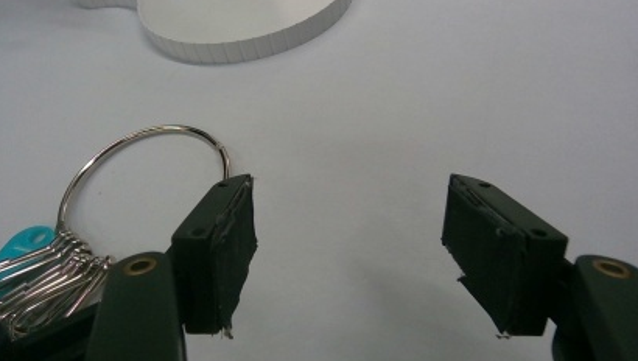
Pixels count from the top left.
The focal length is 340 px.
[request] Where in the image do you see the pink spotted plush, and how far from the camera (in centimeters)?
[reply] I can't see the pink spotted plush here.
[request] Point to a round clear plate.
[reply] I don't see the round clear plate anywhere in the frame.
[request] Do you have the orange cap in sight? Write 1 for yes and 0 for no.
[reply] 0
